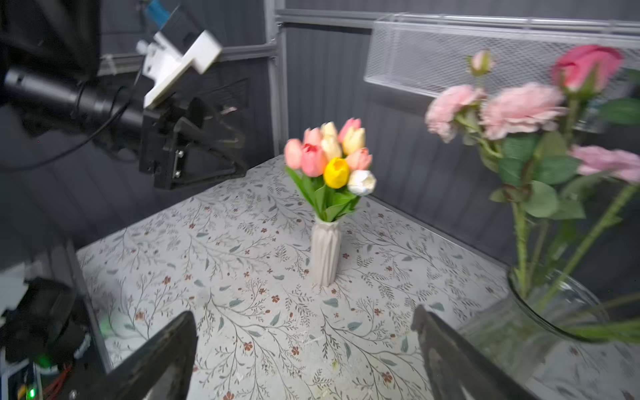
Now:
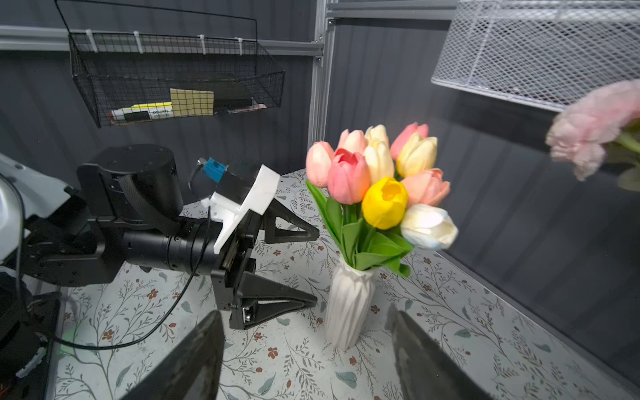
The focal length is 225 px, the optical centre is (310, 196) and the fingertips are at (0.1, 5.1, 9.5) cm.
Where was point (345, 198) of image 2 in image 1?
[313, 173]
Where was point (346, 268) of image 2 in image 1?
[320, 223]
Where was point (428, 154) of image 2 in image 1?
[359, 139]
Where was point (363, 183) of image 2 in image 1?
[322, 162]
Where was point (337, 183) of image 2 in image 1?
[307, 165]
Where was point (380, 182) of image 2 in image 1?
[332, 160]
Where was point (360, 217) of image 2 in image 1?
[324, 184]
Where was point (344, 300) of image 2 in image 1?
[322, 247]
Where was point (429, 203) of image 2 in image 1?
[362, 169]
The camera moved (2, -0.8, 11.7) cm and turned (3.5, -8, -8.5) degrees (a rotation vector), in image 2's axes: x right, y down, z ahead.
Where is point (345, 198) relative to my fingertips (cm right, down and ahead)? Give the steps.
Same point in image 1: (313, 173)
Lens distortion: small
With the camera's turn undone = (313, 173) rotated by (-3.5, 8, 8.5) degrees = (347, 190)
Parallax in y = 190 - 198 = -8 px, too small to triangulate
Depth by eye ≈ 18.8 cm
Right of the camera = (x - centre x) · depth / focal length = (345 - 310) · 18.8 / 225 = 2.9 cm
Down from the camera = (y - centre y) · depth / focal length = (198 - 196) · 18.8 / 225 = 0.2 cm
Offset = (right, down, depth) - fingertips = (2.9, 0.2, 18.8) - (0.1, 5.1, 9.5) = (2.8, -4.9, 9.3) cm
Between the fingers? no
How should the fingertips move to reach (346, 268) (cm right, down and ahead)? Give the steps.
Same point in image 1: (320, 223)
Lens distortion: small, but non-square pixels can throw off triangulation
Depth by eye ≈ 28.5 cm
Right of the camera ≈ 4.6 cm
Down from the camera ≈ 8.6 cm
Offset = (right, down, depth) - fingertips = (4.6, 8.6, 28.5) - (0.1, 5.1, 9.5) = (4.5, 3.5, 19.0) cm
Between the fingers? no
